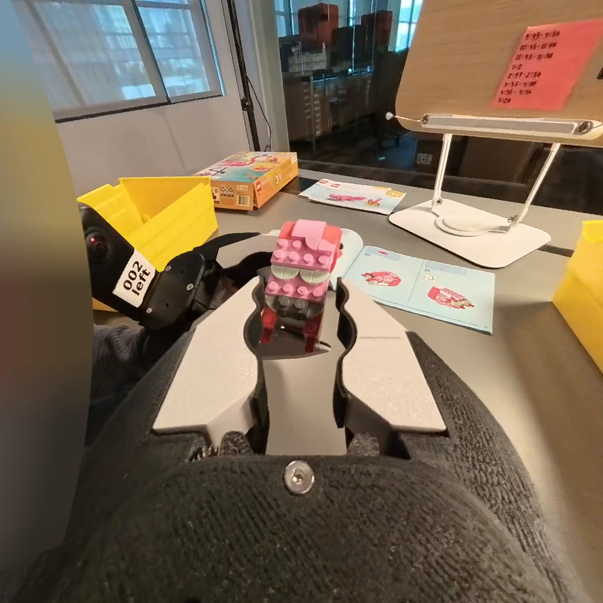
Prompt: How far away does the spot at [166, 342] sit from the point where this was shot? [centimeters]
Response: Around 19.4 centimeters.

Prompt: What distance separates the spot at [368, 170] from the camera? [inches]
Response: Around 112.6 inches.

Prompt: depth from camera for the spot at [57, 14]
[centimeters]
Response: It's roughly 192.7 centimeters from the lens.

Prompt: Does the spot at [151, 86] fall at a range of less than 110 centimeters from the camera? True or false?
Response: false

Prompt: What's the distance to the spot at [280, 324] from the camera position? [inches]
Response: Somewhere near 5.6 inches.

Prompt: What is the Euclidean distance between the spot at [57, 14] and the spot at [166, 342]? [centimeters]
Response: They're about 331.6 centimeters apart.

